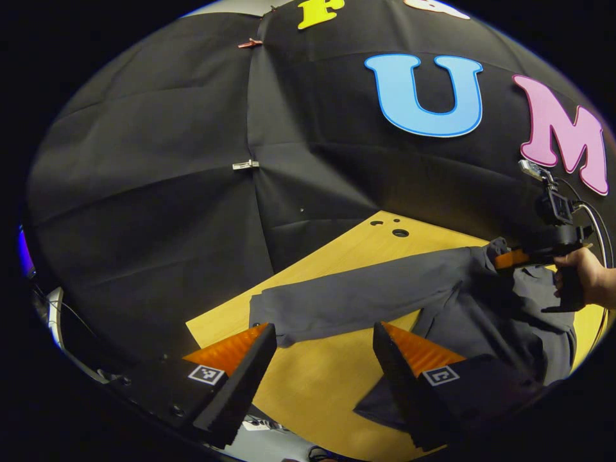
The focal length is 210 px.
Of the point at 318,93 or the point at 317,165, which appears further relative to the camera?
the point at 317,165

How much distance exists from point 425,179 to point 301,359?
61.2 centimetres

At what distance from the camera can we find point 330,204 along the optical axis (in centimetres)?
79.4

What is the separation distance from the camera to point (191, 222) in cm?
63.2

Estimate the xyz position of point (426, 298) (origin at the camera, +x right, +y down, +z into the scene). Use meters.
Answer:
(0.225, 0.148, 0.327)

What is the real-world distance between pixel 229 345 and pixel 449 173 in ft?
2.09

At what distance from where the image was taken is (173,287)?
607 mm

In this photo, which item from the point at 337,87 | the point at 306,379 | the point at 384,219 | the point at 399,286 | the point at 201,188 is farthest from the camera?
the point at 384,219

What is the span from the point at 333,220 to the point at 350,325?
1.859 feet

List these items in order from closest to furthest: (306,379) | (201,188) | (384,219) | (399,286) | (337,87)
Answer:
(306,379), (399,286), (337,87), (201,188), (384,219)

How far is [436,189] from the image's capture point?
528mm

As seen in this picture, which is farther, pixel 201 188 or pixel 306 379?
pixel 201 188

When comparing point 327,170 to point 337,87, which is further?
point 327,170

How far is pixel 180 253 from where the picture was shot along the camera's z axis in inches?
24.44

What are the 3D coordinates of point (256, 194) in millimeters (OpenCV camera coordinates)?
(-202, -159, 769)

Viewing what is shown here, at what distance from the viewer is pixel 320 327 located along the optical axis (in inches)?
11.85

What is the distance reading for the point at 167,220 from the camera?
572 millimetres

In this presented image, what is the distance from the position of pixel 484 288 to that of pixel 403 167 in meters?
0.46

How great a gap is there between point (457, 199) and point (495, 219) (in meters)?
0.15

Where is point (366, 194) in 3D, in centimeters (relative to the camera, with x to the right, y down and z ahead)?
(21.9, -16.1, 74.6)

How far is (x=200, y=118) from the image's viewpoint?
0.55 m

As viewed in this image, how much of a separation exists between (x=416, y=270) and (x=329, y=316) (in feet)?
0.78

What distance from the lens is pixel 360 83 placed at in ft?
1.50
